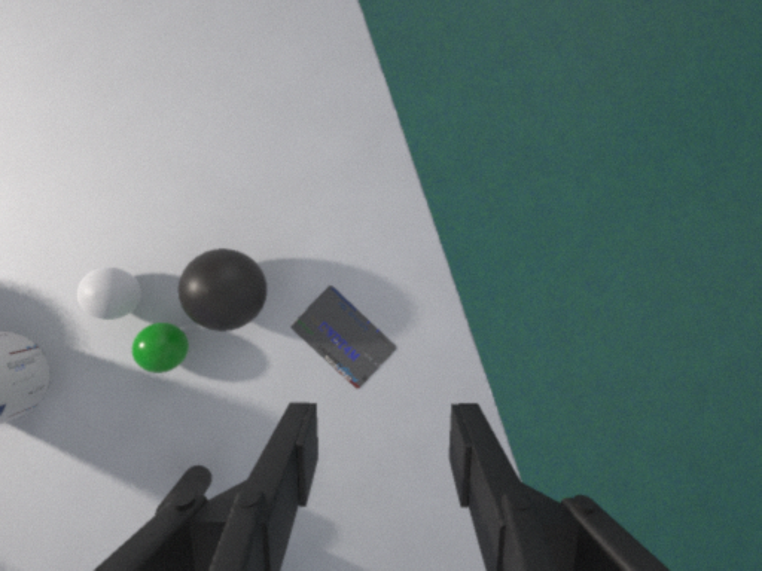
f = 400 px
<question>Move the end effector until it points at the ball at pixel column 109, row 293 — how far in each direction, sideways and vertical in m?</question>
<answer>0.212 meters left, then 0.009 meters up</answer>
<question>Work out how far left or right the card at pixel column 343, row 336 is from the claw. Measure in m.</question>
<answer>0.038 meters left</answer>
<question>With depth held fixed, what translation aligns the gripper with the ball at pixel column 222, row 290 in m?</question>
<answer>0.118 meters left, then 0.015 meters up</answer>
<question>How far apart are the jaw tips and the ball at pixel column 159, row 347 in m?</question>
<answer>0.241 meters</answer>
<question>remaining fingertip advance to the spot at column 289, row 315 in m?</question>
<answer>0.215 meters</answer>
